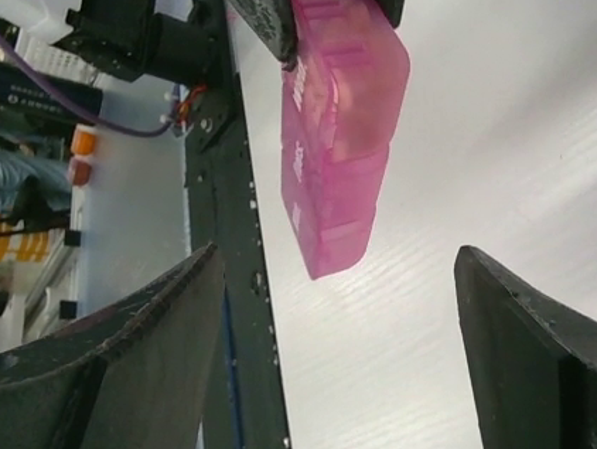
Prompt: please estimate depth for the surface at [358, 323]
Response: 13.2 inches.

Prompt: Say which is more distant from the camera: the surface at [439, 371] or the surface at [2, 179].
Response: The surface at [2, 179].

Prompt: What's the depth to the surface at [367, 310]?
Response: 13.0 inches.

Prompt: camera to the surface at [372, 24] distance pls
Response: 5.1 inches.

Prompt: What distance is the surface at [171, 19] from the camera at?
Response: 21.4 inches.

